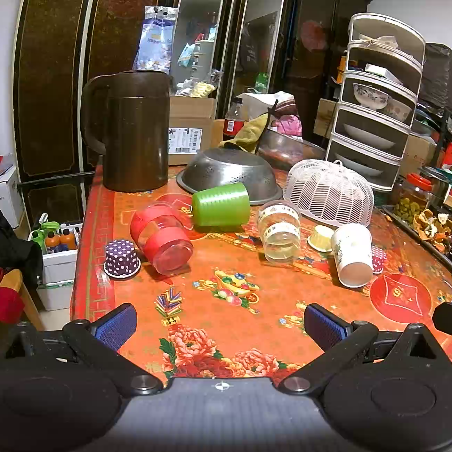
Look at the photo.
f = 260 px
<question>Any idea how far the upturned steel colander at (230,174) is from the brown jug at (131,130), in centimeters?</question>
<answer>22.6</answer>
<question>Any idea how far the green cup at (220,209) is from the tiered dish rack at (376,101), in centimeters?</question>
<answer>51.8</answer>
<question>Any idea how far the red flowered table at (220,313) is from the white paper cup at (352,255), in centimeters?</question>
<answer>19.8</answer>
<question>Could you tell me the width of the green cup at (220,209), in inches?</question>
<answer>2.5</answer>
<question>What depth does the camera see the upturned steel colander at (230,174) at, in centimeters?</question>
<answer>53.3</answer>
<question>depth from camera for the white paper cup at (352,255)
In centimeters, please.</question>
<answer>32.6</answer>
